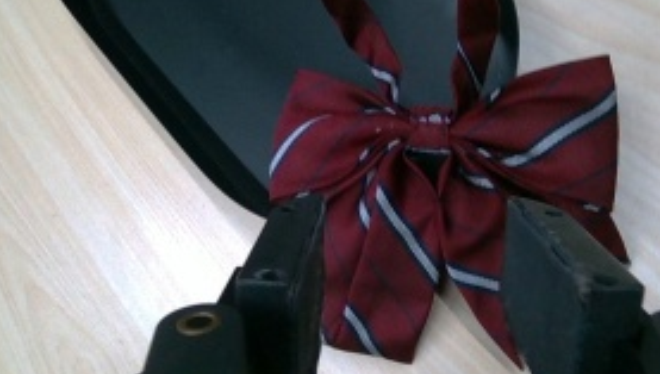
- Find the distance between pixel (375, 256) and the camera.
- 19.7 cm
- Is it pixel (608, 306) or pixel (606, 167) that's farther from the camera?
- Pixel (606, 167)
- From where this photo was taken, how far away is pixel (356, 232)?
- 20.0 cm
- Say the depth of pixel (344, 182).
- 19.6 cm
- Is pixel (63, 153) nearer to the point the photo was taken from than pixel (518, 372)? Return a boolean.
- False
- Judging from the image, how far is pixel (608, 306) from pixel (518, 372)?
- 14.5 cm
